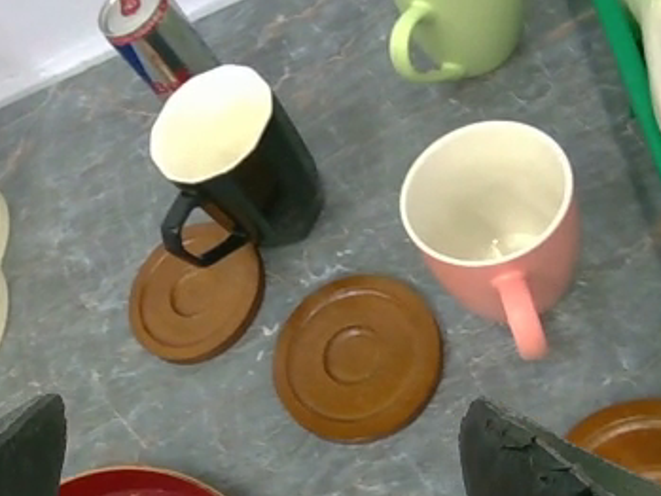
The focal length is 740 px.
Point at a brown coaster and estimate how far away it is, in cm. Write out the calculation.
Position in the image: (358, 345)
Edges: (275, 358), (440, 358)
Apparent span = 440 - 275 = 165 px
Physical span: about 10.7 cm
Distance from the camera = focal length * physical span / apparent span = 740 * 10.7 / 165 = 48.0 cm
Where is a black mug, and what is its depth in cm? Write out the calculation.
Position in the image: (228, 146)
Edges: (203, 72), (250, 242)
Apparent span = sqrt((250 - 203)^2 + (242 - 72)^2) = 176 px
Physical span: about 11.3 cm
Distance from the camera = focal length * physical span / apparent span = 740 * 11.3 / 176 = 47.5 cm
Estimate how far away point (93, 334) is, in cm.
57.9
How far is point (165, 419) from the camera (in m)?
0.52
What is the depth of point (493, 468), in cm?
12.9
